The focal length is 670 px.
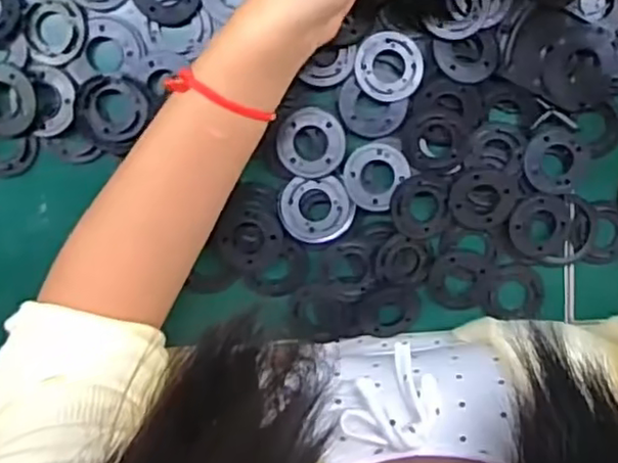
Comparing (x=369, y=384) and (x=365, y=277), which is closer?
(x=369, y=384)

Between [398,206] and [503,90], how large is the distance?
0.10 metres

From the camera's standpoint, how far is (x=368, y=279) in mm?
452

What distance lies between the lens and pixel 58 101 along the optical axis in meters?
0.45

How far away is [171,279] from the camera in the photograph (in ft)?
1.40

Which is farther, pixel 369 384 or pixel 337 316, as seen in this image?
pixel 337 316

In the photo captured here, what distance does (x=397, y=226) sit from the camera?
43.8 cm

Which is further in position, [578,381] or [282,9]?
[282,9]

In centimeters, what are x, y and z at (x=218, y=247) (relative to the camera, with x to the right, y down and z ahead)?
(-5.8, 1.1, 44.9)

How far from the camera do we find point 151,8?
43.1 centimetres

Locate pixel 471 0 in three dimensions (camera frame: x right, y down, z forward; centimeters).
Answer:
(10.3, -14.6, 41.0)

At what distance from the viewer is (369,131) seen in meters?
0.44

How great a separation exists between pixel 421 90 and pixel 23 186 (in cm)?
27.0

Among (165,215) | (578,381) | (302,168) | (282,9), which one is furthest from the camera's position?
(302,168)

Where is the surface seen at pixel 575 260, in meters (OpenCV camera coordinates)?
(0.187, 0.020, 0.450)

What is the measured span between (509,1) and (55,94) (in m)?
0.30

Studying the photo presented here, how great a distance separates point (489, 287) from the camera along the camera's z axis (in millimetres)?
455

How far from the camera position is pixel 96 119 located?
445mm

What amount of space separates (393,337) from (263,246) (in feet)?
0.37

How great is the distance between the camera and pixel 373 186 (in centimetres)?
44.4

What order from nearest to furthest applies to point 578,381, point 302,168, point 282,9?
point 578,381 → point 282,9 → point 302,168

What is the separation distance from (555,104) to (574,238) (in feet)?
0.32

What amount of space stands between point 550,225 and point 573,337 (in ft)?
0.29
